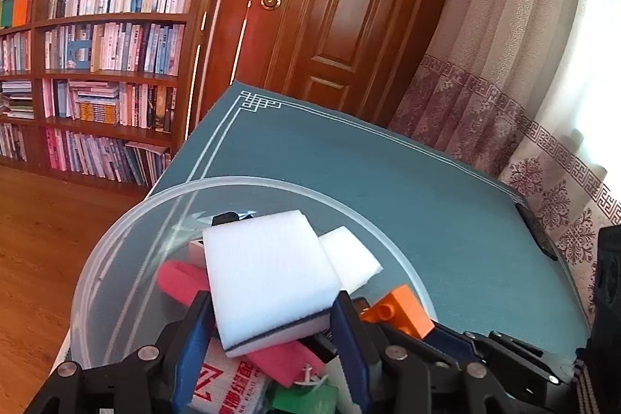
> Give your best guess for how wide the white foam sponge at (275,283) is. Reply in plain English.
Side to side, the width of the white foam sponge at (275,283) is about 4.9 cm.
> I'd like the distance from the camera to the round translucent plastic tub. Reply in plain English.
Along the camera's viewing axis, the round translucent plastic tub is 14.5 cm out.
